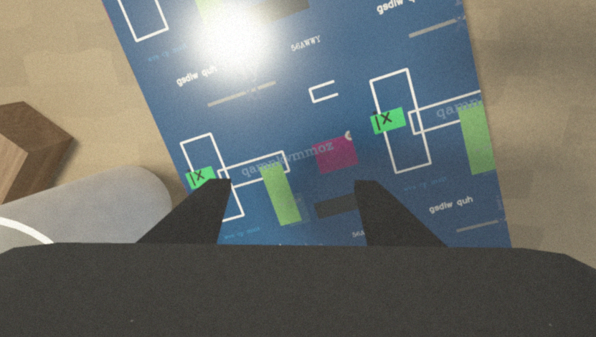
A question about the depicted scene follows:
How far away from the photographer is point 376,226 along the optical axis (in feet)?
0.359

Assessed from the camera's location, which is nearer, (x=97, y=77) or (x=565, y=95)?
(x=565, y=95)

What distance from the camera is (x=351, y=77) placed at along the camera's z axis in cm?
19.0

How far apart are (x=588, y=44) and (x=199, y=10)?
0.635ft

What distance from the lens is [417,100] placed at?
7.49 inches

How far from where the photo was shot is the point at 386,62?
18.6cm

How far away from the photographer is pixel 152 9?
190mm

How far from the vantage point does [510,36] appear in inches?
7.43

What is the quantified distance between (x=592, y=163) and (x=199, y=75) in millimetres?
216

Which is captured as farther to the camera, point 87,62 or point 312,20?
point 87,62

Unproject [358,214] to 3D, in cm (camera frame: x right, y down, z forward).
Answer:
(3.4, 2.6, 21.3)

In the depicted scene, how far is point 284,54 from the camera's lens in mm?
190

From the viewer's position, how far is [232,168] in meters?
0.212

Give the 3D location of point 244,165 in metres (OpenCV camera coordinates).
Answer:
(-0.030, -0.001, 0.210)

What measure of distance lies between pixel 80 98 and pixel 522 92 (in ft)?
0.807
